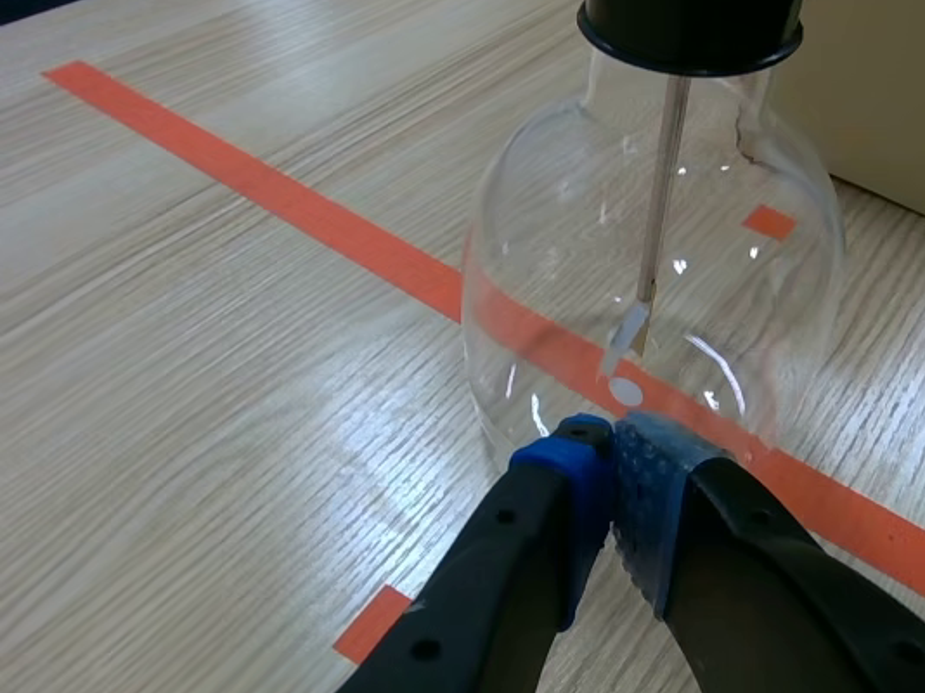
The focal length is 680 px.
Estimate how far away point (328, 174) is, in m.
0.281
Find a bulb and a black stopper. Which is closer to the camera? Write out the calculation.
Bulb: pixel (579, 246), depth ≈ 14.0 cm
Black stopper: pixel (705, 32), depth ≈ 10.9 cm
Depths: 10.9 < 14.0
Closer to the camera: black stopper
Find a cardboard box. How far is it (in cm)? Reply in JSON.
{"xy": [922, 90], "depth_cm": 25.3}
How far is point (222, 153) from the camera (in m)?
0.287
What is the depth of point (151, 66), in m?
0.329
